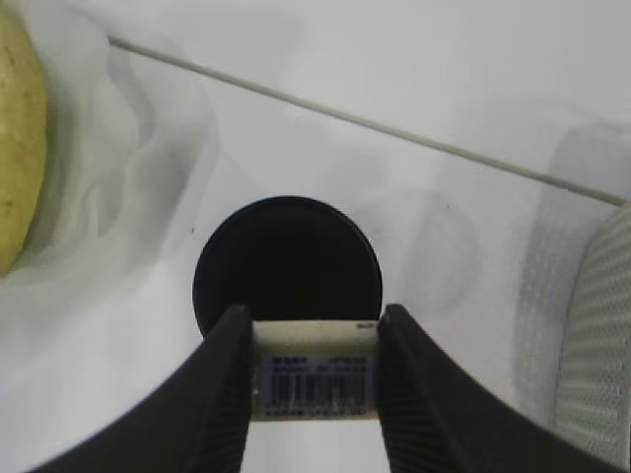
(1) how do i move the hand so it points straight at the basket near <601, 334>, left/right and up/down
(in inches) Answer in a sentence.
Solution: The in-plane displacement between the gripper axis and the basket near <601, 334> amounts to 6.0 inches right and 3.4 inches down.
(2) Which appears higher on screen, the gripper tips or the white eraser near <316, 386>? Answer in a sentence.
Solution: In the picture, the gripper tips appear higher than the white eraser near <316, 386>.
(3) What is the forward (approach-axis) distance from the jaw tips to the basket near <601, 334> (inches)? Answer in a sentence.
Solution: The along-axis distance from the fingertips to the basket near <601, 334> works out to 4.0 inches.
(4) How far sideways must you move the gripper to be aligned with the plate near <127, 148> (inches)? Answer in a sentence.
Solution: The left/right displacement of the plate near <127, 148> relative to the tool tip is 4.4 inches left.
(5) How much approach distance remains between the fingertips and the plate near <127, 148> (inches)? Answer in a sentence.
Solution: The plate near <127, 148> lies ahead of the gripper tips, along the gripper axis, by 7.8 inches.
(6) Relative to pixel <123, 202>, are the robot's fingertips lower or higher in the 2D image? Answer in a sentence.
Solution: In the 2D image, the robot's fingertips appear lower than pixel <123, 202>.
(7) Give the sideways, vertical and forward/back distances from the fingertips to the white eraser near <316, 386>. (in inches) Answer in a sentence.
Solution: In the end effector's own frame, reaching the white eraser near <316, 386> takes a move of 0.0 inches right, 0.3 inches down and 0.5 inches back.
